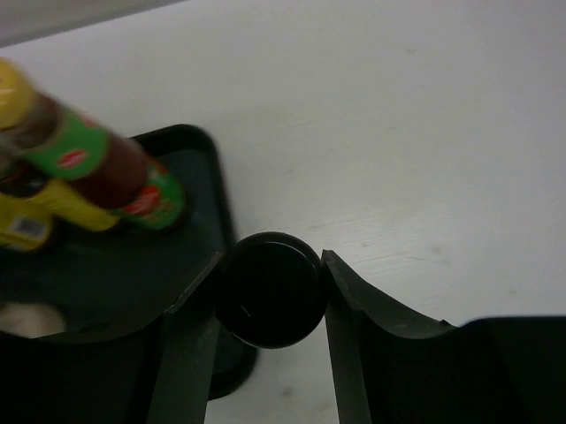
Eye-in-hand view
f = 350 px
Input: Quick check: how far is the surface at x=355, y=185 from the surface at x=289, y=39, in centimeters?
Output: ~18.0 cm
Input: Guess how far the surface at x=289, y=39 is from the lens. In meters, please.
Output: ~0.371 m
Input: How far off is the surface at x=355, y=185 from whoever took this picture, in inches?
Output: ~12.6 in
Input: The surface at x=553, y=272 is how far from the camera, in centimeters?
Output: ~28.3 cm
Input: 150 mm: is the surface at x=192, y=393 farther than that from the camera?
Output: nope
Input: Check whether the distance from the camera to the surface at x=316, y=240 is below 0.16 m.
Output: nope
